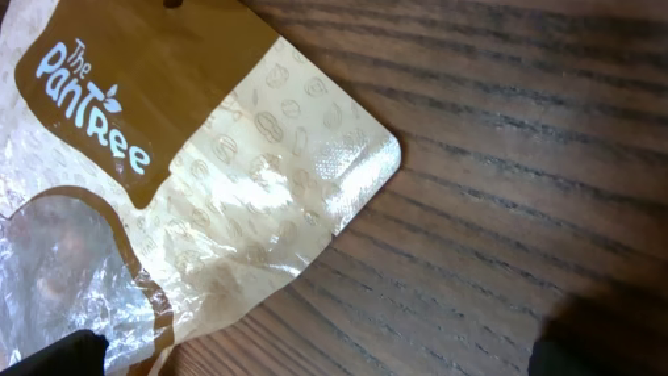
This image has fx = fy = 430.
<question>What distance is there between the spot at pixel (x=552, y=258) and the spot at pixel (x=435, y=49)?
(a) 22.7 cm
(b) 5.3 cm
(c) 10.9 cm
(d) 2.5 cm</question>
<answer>(b)</answer>
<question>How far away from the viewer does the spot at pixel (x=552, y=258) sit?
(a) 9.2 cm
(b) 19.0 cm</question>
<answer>(a)</answer>
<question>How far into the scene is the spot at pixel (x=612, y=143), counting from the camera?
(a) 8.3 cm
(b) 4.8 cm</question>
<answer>(a)</answer>
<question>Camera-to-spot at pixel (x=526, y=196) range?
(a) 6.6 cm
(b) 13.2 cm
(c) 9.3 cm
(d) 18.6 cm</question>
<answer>(c)</answer>
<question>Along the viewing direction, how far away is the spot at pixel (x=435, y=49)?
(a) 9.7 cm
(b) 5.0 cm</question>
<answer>(a)</answer>
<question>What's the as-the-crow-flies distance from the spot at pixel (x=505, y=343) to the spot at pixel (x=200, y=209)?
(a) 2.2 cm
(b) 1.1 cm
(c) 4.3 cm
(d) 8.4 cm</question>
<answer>(d)</answer>
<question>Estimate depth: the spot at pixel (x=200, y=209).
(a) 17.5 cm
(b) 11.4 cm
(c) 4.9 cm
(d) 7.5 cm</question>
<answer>(b)</answer>
